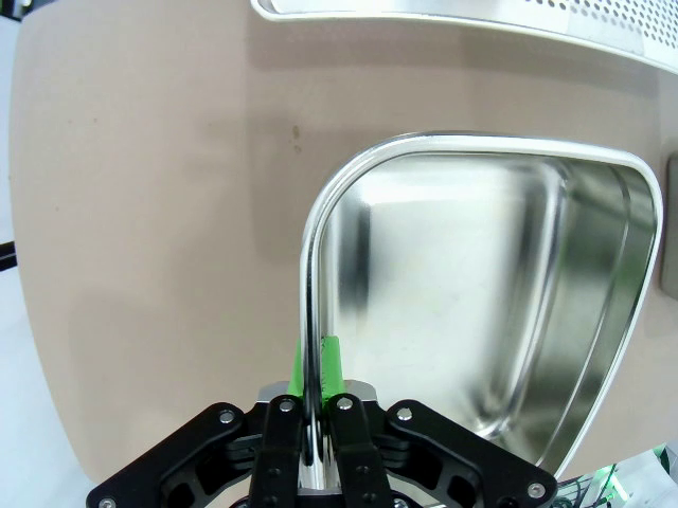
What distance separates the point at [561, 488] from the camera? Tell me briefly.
From the viewpoint of this photo, the point at [561, 488] is 60cm away.
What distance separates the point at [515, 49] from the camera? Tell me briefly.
From the viewpoint of this photo, the point at [515, 49] is 28cm away.
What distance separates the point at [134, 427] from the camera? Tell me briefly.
From the viewpoint of this photo, the point at [134, 427] is 37cm away.
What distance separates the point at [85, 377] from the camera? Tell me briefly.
From the viewpoint of this photo, the point at [85, 377] is 35cm away.
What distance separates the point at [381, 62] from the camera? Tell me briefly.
From the viewpoint of this photo, the point at [381, 62] is 29cm away.
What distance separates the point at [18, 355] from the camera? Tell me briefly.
From the viewpoint of this photo, the point at [18, 355] is 65cm away.
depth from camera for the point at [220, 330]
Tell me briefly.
Along the camera's viewing axis, the point at [220, 330] is 34cm out.
